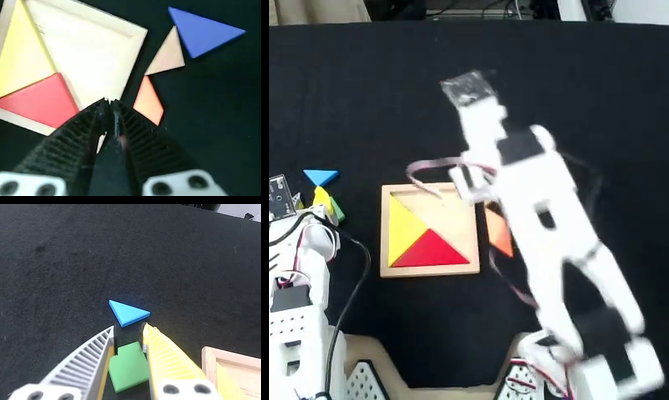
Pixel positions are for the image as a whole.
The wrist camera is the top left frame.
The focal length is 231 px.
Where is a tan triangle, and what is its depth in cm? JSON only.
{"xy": [169, 56], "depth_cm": 20.0}
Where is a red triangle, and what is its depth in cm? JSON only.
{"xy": [35, 101], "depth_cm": 20.8}
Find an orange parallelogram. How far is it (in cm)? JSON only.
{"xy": [148, 101], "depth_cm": 20.8}
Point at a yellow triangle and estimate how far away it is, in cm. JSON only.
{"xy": [17, 56], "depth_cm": 20.3}
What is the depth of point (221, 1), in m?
0.197
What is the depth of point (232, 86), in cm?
20.9
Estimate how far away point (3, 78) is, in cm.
20.7
